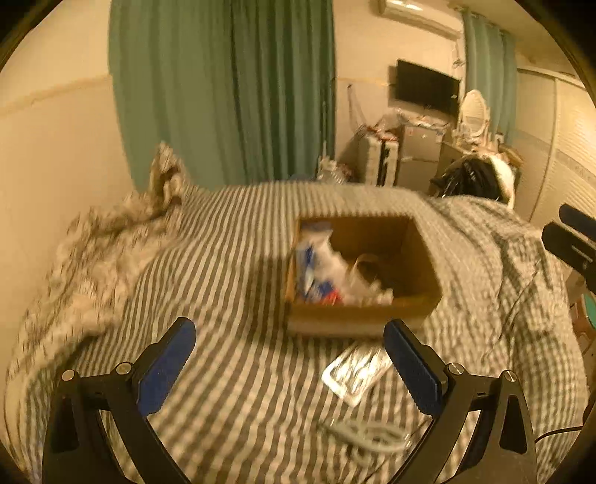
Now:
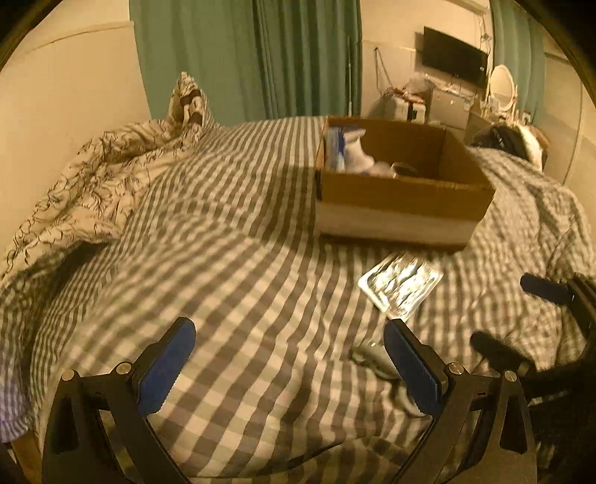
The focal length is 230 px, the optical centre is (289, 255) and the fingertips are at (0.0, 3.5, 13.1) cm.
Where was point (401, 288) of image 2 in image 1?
[356, 378]
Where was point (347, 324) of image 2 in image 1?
[314, 407]
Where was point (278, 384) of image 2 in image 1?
[269, 457]
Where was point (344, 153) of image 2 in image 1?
[311, 261]
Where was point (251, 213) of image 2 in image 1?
[235, 316]
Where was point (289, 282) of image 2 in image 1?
[269, 387]
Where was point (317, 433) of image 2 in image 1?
[296, 481]
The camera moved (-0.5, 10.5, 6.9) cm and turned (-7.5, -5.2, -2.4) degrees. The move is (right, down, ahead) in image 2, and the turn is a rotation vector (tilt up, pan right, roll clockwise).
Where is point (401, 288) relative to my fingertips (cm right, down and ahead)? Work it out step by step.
Match in image 1: (356, 378)
Lens distortion: too large to triangulate
Depth by eye ~ 23.0 cm
Right of the camera ~ 12.4 cm
Down from the camera ~ 3.7 cm
Offset = (right, down, depth) - fingertips = (12.4, 3.7, 23.0) - (0.0, 3.5, 13.1) = (12.4, 0.2, 9.9) cm
Between the fingers? no
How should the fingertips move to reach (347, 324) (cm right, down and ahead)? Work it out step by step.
Match in image 1: (314, 407)
Lens distortion: too large to triangulate
Depth by eye ~ 21.2 cm
Right of the camera ~ 5.7 cm
Down from the camera ~ 6.8 cm
Offset = (right, down, depth) - fingertips = (5.7, 6.8, 21.2) - (0.0, 3.5, 13.1) = (5.7, 3.3, 8.1) cm
Between the fingers? no
